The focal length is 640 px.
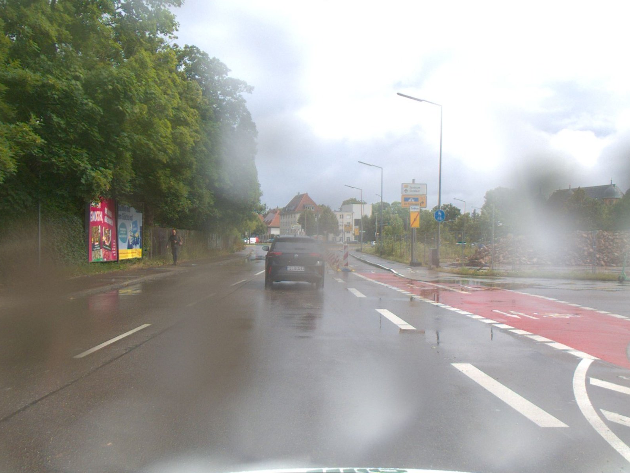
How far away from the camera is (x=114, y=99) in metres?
17.4

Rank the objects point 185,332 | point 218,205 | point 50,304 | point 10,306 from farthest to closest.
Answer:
point 218,205
point 50,304
point 10,306
point 185,332

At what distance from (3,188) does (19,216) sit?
295cm

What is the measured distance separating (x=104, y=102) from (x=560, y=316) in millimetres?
12742

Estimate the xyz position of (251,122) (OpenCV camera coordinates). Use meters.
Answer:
(-4.87, -8.31, 48.90)

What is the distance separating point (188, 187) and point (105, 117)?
12.3m

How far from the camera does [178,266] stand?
32126 mm

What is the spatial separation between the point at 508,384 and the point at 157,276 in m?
19.5

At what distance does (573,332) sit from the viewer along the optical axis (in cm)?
1072

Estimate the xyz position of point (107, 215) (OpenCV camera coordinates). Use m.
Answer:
(-8.86, -0.85, 27.28)

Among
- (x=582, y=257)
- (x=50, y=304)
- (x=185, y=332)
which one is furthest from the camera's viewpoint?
(x=582, y=257)

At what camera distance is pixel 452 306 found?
14266mm

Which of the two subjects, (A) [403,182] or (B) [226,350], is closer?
(B) [226,350]

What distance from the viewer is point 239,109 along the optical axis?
47852 millimetres

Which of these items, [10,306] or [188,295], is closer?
[10,306]

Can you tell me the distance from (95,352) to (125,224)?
22367 mm

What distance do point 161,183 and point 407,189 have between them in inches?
702

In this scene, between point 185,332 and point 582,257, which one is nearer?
point 185,332

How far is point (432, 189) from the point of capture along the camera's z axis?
39913 millimetres

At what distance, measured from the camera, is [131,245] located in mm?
30469

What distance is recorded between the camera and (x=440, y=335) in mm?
33318

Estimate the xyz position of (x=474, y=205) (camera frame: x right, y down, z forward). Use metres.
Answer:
(9.82, -1.80, 39.11)

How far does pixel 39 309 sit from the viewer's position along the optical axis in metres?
14.2
